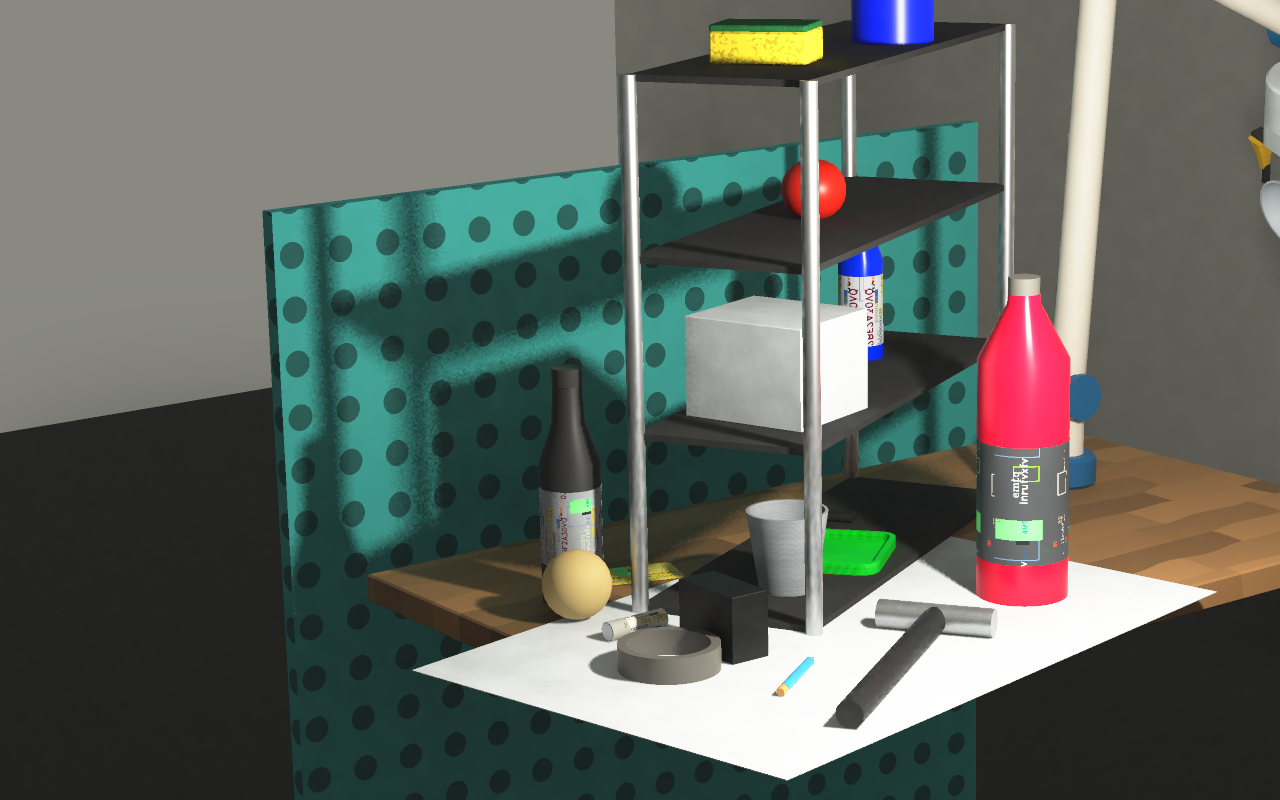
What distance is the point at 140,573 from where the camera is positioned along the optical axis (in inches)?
228.49

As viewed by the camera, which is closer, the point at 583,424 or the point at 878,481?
the point at 583,424

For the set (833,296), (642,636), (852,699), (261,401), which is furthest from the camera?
(261,401)

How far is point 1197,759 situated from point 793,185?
2155 mm

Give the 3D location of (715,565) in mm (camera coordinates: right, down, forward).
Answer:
(75, 165, 2810)

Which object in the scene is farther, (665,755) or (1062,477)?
(665,755)

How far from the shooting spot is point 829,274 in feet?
10.87

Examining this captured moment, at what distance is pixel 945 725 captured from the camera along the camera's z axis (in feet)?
11.66

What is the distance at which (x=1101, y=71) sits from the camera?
3.01 m

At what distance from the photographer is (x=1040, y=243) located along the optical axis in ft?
20.25

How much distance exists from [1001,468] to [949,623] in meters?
0.17

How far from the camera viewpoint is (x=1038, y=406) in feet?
8.63

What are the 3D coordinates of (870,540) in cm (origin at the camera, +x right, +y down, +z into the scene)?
(23.6, 14.4, 287.3)

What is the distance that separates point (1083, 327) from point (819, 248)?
629 millimetres

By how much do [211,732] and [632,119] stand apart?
2.53 meters

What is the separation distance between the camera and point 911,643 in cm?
249.9

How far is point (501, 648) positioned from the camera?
2588 millimetres

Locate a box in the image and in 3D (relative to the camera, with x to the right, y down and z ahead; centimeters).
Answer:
[768,362], at (12.1, -3.5, 264.0)
